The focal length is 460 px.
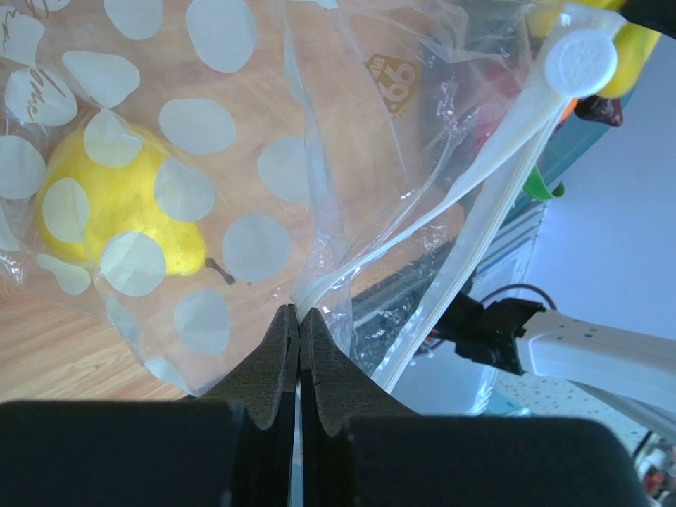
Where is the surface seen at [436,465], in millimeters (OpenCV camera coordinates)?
(7, 14, 31)

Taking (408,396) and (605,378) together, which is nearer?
(605,378)

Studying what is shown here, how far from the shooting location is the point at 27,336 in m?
0.273

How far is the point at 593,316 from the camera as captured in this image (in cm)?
81.9

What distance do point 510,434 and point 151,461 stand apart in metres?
0.025

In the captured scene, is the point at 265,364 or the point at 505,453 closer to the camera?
the point at 505,453

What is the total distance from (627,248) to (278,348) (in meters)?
0.791

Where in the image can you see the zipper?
(495,222)

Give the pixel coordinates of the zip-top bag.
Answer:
[194,127]

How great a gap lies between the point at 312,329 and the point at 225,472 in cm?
8.7

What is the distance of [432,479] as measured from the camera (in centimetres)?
3.0

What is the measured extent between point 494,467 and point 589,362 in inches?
19.98

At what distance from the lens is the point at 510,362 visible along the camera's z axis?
1.760ft

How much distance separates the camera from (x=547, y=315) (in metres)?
0.532

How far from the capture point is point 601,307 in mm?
804

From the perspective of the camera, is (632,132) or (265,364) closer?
(265,364)

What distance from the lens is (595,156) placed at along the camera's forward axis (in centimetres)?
73.0

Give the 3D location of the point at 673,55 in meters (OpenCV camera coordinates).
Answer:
(0.429, -0.254, 0.620)

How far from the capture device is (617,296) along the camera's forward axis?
77.9 cm
